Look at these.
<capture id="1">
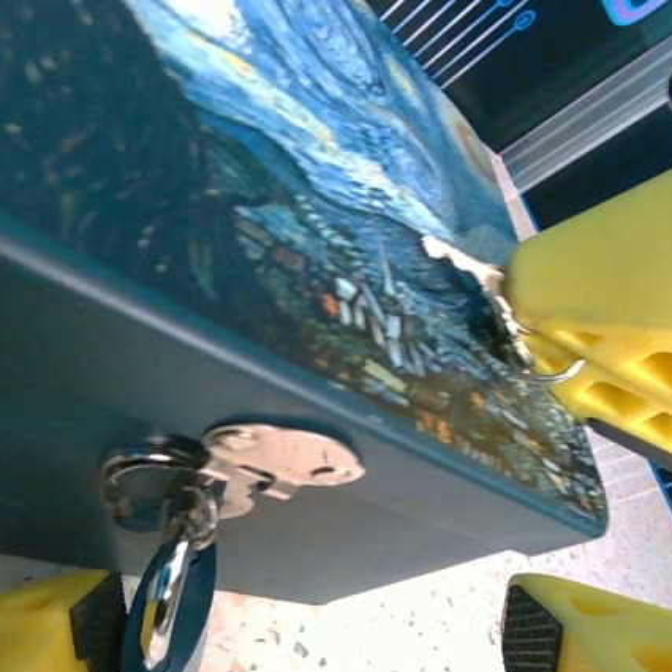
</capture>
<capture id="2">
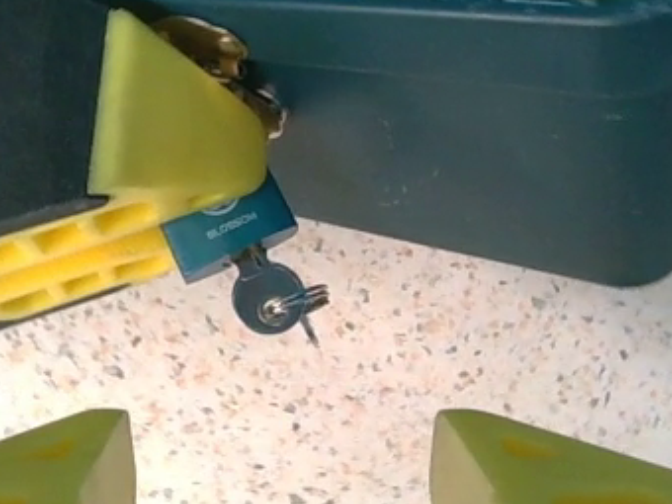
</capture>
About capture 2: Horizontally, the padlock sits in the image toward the left.
